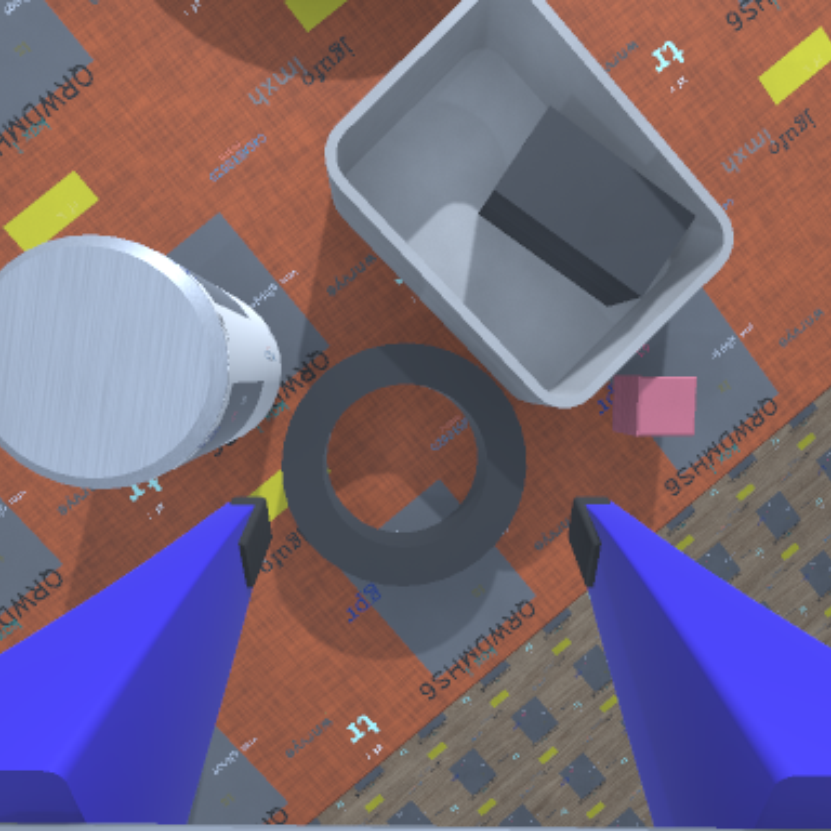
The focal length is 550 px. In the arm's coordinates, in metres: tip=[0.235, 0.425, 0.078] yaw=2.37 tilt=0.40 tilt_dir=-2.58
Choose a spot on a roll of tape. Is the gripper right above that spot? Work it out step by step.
Roll of tape: at (438, 539)
Spot straight below the gripper: (390, 438)
Gap right in the image ≈ 0.021 m
Gap up in the image ≈ -0.044 m
Image right, in the arm's axes = (cos(yaw), sin(yaw)) = (cos(2.37), sin(2.37)) = (-0.717, 0.697)
Image up, in the arm's axes = (-sin(yaw), cos(yaw)) = (-0.697, -0.717)
Move = gap right × image right + gap up × image up = 0.021 × (-0.717, 0.697) + (-0.044) × (-0.697, -0.717) = (0.016, 0.046) m
New position = tip + move = (0.235, 0.425) + (0.016, 0.046) = (0.251, 0.471) m
Length of the move = √(0.016² + 0.046²) = 0.049 m
Lined up (within 0.02 m)? 0.049 ≥ 0.02, so no
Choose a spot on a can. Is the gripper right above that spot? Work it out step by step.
Can: at (113, 362)
Spot straight below the gripper: (390, 438)
Gap right in the image ≈ -0.084 m
Gap up in the image ≈ 0.036 m
Image right, in the arm's axes = (cos(yaw), sin(yaw)) = (cos(2.37), sin(2.37)) = (-0.717, 0.697)
Image up, in the arm's axes = (-sin(yaw), cos(yaw)) = (-0.697, -0.717)
Move = gap right × image right + gap up × image up = -0.084 × (-0.717, 0.697) + 0.036 × (-0.697, -0.717) = (0.035, -0.084) m
New position = tip + move = (0.235, 0.425) + (0.035, -0.084) = (0.270, 0.341) m
Length of the move = √(0.035² + (-0.084)²) = 0.091 m
Lined up (within 0.02 m)? 0.091 ≥ 0.02, so no
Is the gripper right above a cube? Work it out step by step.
Cube: at (654, 405)
Spot straight below the gripper: (390, 438)
Gap right in the image ≈ 0.122 m
Gap up in the image ≈ 0.017 m
Image right, in the arm's axes = (cos(yaw), sin(yaw)) = (cos(2.37), sin(2.37)) = (-0.717, 0.697)
Image up, in the arm's axes = (-sin(yaw), cos(yaw)) = (-0.697, -0.717)
Move = gap right × image right + gap up × image up = 0.122 × (-0.717, 0.697) + 0.017 × (-0.697, -0.717) = (-0.099, 0.073) m
New position = tip + move = (0.235, 0.425) + (-0.099, 0.073) = (0.136, 0.498) m
Length of the move = √((-0.099)² + 0.073²) = 0.123 m
Lined up (within 0.02 m)? 0.123 ≥ 0.02, so no
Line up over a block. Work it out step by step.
Block: at (587, 213)
Spot straight below the gripper: (390, 438)
Gap right in the image ≈ 0.084 m
Gap up in the image ≈ 0.101 m
Image right, in the arm's axes = (cos(yaw), sin(yaw)) = (cos(2.37), sin(2.37)) = (-0.717, 0.697)
Image up, in the arm's axes = (-sin(yaw), cos(yaw)) = (-0.697, -0.717)
Move = gap right × image right + gap up × image up = 0.084 × (-0.717, 0.697) + 0.101 × (-0.697, -0.717) = (-0.131, -0.014) m
New position = tip + move = (0.235, 0.425) + (-0.131, -0.014) = (0.104, 0.411) m
Length of the move = √((-0.131)² + (-0.014)²) = 0.132 m
Lined up before the move (within 0.02 m)? 0.132 ≥ 0.02, so no
